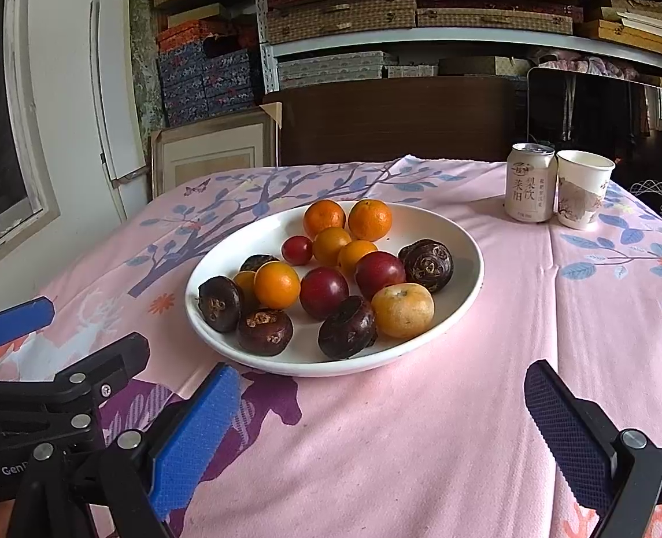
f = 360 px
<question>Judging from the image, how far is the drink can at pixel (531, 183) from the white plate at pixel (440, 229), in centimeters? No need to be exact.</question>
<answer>The distance is about 13 centimeters.</answer>
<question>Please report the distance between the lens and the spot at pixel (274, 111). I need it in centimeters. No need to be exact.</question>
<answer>About 118 centimeters from the camera.</answer>
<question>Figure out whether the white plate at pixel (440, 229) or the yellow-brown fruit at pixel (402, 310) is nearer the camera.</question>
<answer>The yellow-brown fruit is in front.</answer>
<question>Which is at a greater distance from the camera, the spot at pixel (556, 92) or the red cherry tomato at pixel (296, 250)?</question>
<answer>The spot at pixel (556, 92).</answer>
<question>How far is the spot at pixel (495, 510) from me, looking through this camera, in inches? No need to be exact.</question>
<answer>It's 5 inches away.</answer>
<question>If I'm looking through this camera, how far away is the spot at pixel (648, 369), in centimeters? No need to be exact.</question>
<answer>It's 16 centimeters away.</answer>
